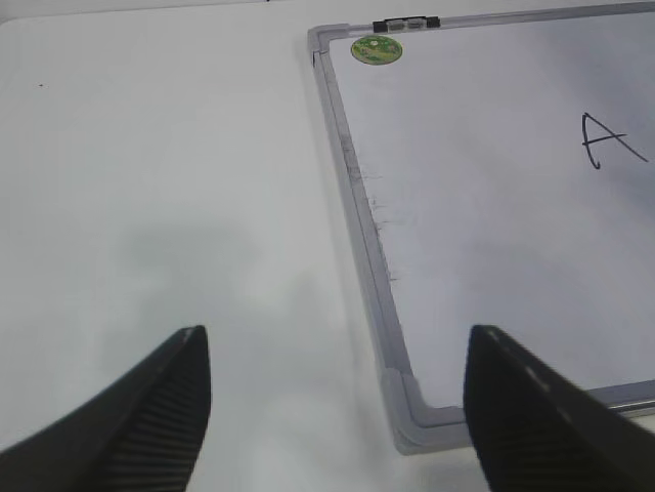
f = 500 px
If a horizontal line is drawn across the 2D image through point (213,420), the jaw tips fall above it.
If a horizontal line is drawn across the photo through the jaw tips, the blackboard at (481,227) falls above it.
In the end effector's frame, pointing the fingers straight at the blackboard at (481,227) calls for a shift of 11 cm right and 7 cm down.
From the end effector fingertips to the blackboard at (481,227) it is 30 cm.
